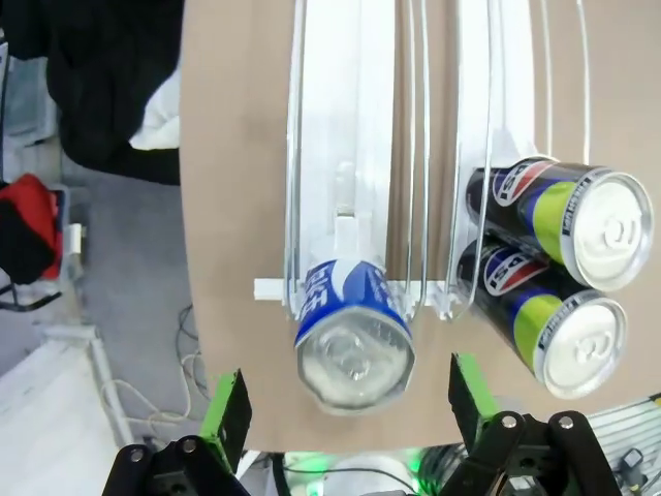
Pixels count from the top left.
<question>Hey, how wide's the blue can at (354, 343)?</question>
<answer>0.046 m</answer>
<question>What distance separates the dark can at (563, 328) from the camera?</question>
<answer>0.146 m</answer>
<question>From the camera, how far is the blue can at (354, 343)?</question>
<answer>0.151 m</answer>
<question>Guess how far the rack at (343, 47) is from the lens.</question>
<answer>0.246 m</answer>
